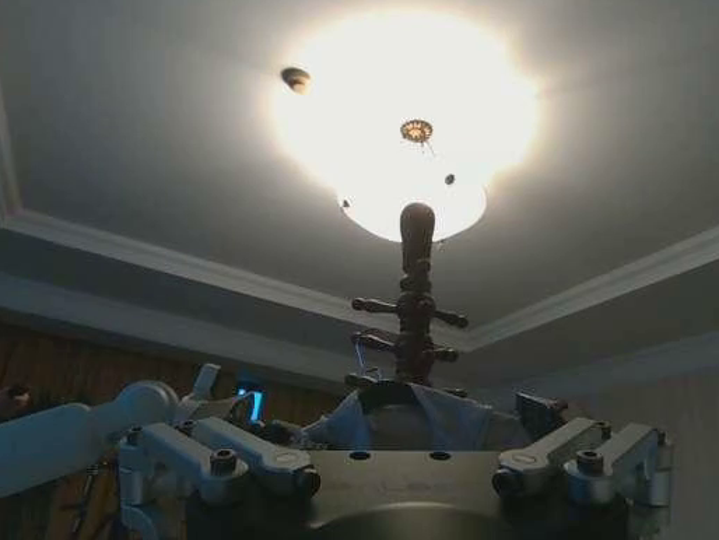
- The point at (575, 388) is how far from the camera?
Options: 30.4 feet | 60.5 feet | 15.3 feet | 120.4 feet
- 15.3 feet
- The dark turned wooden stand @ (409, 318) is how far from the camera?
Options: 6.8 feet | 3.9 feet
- 3.9 feet
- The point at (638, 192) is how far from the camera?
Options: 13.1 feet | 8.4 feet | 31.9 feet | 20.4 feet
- 8.4 feet
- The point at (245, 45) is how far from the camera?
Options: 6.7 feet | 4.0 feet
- 6.7 feet
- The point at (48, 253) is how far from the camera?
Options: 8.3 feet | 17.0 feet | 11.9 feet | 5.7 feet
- 11.9 feet
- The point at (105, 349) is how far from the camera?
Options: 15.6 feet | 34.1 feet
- 15.6 feet
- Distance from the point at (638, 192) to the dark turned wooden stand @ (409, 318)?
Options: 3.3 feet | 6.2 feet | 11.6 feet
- 6.2 feet
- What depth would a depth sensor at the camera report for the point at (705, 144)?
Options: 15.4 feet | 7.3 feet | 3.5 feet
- 7.3 feet
